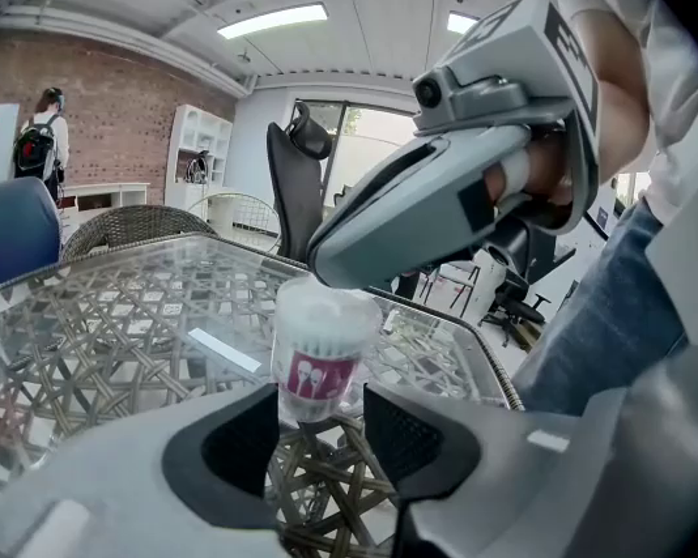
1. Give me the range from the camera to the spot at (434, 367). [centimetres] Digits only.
21
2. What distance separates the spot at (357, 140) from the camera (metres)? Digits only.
2.89
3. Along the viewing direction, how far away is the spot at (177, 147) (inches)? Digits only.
74
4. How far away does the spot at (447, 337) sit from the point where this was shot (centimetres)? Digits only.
28
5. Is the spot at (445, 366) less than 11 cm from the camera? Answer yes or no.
no
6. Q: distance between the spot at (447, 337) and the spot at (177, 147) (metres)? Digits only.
3.64
